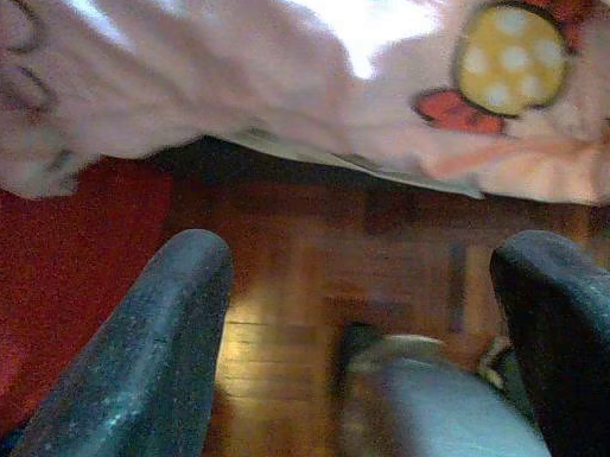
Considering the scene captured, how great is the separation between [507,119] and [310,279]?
1.508ft

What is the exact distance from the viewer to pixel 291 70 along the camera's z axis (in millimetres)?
282

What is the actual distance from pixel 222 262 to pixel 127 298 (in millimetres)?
26

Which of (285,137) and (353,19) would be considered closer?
(353,19)

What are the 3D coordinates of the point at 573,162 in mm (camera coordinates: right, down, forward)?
(161, -40, 276)

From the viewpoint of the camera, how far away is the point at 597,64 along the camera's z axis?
0.229 meters

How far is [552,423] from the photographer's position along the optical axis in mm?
76

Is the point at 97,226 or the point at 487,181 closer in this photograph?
the point at 487,181

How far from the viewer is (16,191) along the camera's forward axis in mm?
409

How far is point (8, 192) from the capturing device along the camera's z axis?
41.6 cm

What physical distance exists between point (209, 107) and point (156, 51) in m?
0.049

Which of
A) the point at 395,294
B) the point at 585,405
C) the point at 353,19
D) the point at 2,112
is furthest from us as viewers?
the point at 395,294

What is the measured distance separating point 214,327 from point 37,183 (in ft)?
1.285

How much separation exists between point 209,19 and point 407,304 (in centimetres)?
50.9

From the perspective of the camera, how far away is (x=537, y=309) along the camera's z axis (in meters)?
0.081

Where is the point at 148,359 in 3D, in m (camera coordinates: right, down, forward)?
(-0.020, 0.017, 0.061)

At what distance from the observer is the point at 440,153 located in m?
0.309

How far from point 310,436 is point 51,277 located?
0.410 meters

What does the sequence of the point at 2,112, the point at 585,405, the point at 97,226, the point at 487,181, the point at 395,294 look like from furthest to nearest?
the point at 395,294 > the point at 97,226 > the point at 2,112 > the point at 487,181 > the point at 585,405

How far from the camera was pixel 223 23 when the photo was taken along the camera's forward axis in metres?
0.270

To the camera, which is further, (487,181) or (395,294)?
(395,294)

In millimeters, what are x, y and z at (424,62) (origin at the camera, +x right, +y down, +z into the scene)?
(65, -91, 256)

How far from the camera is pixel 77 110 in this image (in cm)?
33.7
